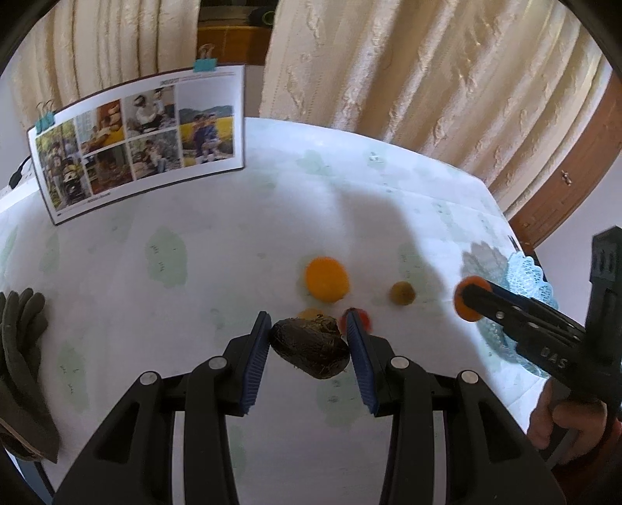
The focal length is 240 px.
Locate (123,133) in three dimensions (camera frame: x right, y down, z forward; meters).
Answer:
(-0.209, -0.139, 0.182)

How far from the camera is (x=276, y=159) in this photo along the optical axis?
12.67 inches

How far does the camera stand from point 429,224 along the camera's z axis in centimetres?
32.6

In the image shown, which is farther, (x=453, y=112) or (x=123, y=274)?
(x=453, y=112)

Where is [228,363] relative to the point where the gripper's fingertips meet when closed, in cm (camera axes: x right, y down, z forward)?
(-2.8, 0.3, -5.5)

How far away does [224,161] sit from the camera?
0.276 m

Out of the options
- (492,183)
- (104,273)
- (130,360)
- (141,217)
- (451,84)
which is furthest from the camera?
(492,183)

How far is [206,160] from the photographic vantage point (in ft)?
0.863

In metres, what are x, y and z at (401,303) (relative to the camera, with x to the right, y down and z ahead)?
(0.097, 0.050, 0.232)

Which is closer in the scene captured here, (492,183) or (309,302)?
(309,302)

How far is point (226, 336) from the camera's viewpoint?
0.185m

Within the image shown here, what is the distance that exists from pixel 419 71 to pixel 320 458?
0.674 meters

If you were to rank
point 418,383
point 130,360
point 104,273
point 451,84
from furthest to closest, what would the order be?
point 451,84, point 104,273, point 130,360, point 418,383

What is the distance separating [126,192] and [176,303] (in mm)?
167

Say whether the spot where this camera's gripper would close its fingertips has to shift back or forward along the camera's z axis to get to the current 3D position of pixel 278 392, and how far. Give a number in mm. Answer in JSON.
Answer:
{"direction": "forward", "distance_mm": 40}

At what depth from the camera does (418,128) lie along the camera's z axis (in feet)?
1.914

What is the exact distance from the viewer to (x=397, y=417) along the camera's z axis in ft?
0.183

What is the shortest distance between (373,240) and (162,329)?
0.246 meters

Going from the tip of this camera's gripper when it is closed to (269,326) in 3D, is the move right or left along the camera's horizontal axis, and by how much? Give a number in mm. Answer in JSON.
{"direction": "left", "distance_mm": 19}

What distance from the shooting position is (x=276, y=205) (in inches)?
10.83

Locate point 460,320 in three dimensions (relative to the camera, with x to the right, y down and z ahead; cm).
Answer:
(18.9, 8.1, 24.7)

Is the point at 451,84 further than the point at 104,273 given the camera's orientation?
Yes

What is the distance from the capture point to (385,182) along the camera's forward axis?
0.352m

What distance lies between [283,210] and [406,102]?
453 mm

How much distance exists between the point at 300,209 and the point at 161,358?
217 mm

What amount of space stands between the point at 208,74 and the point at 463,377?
323mm

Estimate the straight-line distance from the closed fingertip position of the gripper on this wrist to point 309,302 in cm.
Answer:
9.1
